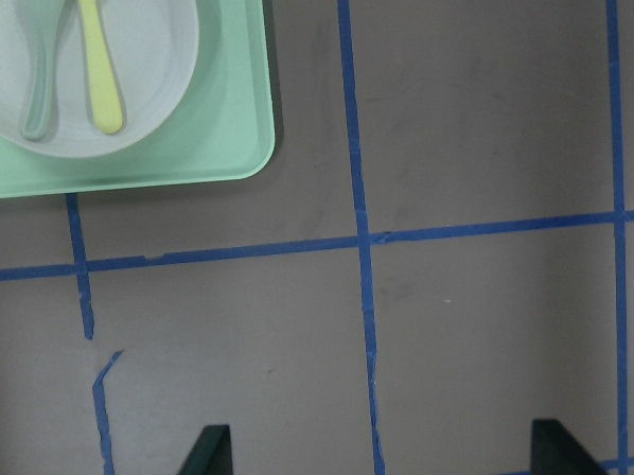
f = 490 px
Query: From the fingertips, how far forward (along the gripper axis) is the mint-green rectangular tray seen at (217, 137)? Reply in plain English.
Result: The axial distance from the jaws to the mint-green rectangular tray seen at (217, 137) is 26.8 cm.
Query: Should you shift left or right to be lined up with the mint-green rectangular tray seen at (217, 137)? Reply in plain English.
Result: In this image, the mint-green rectangular tray seen at (217, 137) sits on the gripper's left.
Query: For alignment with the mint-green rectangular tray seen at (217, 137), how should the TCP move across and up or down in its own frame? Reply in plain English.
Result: Aligning the claw with the mint-green rectangular tray seen at (217, 137) in the gripper frame takes 11.8 cm to the left and 13.1 cm up.
